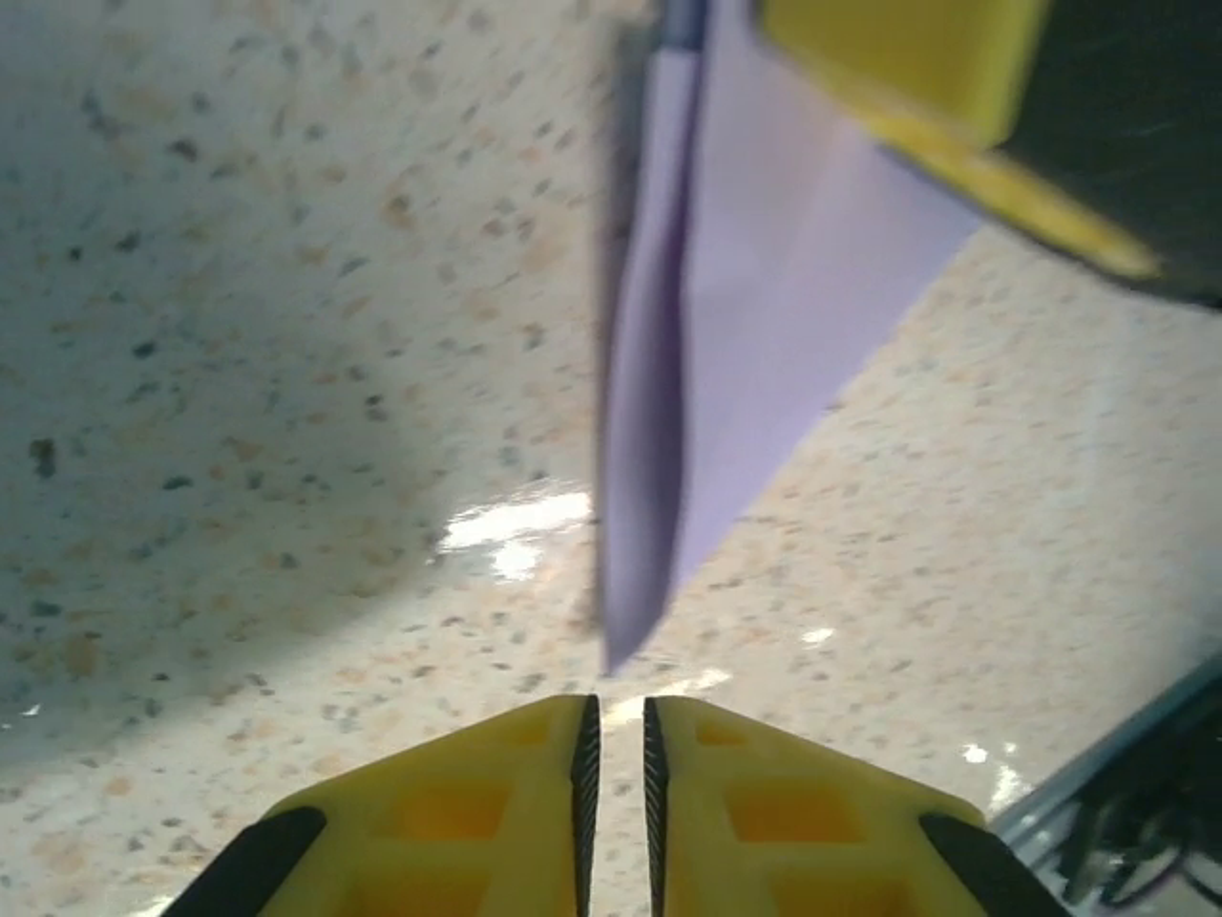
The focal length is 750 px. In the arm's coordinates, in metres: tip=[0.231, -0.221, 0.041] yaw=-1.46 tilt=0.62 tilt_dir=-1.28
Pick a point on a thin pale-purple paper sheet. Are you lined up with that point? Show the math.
Thin pale-purple paper sheet: pixel (783, 247)
Where the gripper would land if lowered straight down: (503, 611)
Error right in the picture ≈ 0.055 m
Error up in the picture ≈ 0.053 m
Picture right, in the arm's axes = (cos(yaw), sin(yaw)) = (cos(-1.46), sin(-1.46)) = (0.111, -0.994)
Picture up, in the arm's axes = (-sin(yaw), cos(yaw)) = (0.994, 0.111)
Move = error right * picture right + error up * picture up = 0.055 * (0.111, -0.994) + 0.053 * (0.994, 0.111) = (0.059, -0.049) m
Target = tip + move = (0.231, -0.221) + (0.059, -0.049) = (0.290, -0.270) m
Length of the move = sqrt(0.059^2 + (-0.049)^2) = 0.077 m
Lined up (within 0.02 m)? 0.077 >= 0.02, so no
